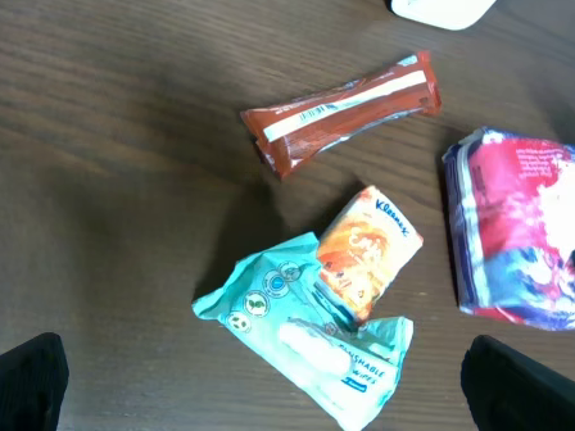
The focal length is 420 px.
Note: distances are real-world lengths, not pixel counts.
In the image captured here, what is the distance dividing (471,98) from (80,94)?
12.27 inches

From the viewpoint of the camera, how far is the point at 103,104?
0.25m

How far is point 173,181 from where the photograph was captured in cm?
25.2

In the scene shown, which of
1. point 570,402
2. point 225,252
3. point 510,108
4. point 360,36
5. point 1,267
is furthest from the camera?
point 510,108

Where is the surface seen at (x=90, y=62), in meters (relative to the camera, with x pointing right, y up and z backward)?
(-0.124, 0.096, -0.252)

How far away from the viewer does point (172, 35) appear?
0.28 m

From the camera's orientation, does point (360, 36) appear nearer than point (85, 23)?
No

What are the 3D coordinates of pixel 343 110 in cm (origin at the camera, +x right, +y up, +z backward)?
(3.7, 7.0, -28.2)

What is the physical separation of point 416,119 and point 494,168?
0.08m

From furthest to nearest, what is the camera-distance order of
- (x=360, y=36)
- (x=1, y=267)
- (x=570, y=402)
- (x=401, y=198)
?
(x=360, y=36), (x=401, y=198), (x=1, y=267), (x=570, y=402)

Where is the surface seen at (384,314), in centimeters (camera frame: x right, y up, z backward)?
(6.4, -6.6, -28.1)

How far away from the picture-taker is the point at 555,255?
0.900 feet

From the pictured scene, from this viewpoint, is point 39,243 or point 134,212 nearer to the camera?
point 39,243

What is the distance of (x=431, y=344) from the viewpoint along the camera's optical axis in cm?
28.9

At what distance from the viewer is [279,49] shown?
308 millimetres

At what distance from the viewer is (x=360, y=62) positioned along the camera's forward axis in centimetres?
33.3

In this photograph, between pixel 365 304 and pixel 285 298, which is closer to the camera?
pixel 285 298

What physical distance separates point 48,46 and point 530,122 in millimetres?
394

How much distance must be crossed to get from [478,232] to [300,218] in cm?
11.9

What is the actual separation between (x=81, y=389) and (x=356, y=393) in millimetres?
142

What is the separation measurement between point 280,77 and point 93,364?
0.726 feet

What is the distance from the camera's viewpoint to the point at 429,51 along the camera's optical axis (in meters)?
0.36

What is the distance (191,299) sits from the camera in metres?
0.24
